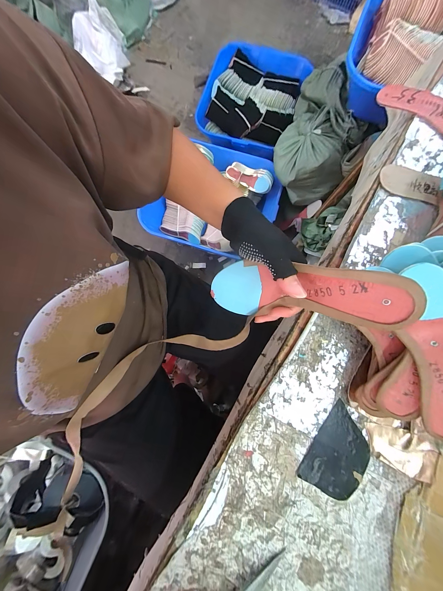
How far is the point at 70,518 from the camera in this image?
1.718 ft

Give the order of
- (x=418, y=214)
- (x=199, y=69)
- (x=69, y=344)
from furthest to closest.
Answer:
(x=199, y=69) → (x=418, y=214) → (x=69, y=344)

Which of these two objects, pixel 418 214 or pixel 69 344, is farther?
pixel 418 214

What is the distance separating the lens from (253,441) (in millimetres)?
300

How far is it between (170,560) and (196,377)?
661 mm

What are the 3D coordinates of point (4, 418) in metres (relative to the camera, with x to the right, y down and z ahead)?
(-0.196, 0.112, 0.193)

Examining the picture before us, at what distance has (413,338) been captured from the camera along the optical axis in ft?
0.843

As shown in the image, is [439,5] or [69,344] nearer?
[69,344]

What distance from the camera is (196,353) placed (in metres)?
0.463

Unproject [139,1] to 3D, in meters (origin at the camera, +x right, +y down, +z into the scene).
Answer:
(-0.505, -1.800, 1.307)

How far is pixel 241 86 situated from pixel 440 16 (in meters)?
0.788

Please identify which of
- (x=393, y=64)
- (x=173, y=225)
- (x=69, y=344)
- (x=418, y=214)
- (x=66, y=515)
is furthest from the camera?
(x=173, y=225)

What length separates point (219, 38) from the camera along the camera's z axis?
134.1cm

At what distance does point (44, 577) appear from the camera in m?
0.557

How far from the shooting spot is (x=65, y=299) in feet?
0.681

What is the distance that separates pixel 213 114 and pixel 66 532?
1.677 meters

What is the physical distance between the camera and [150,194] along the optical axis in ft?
0.936

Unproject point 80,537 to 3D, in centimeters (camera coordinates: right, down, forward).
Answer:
(-36.6, 62.5, 55.1)

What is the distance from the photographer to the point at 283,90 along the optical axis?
3.805 feet

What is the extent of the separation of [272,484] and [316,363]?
175 millimetres

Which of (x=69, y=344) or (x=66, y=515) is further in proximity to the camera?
(x=66, y=515)

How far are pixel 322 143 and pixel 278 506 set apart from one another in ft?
3.582

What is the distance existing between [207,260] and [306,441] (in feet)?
3.004
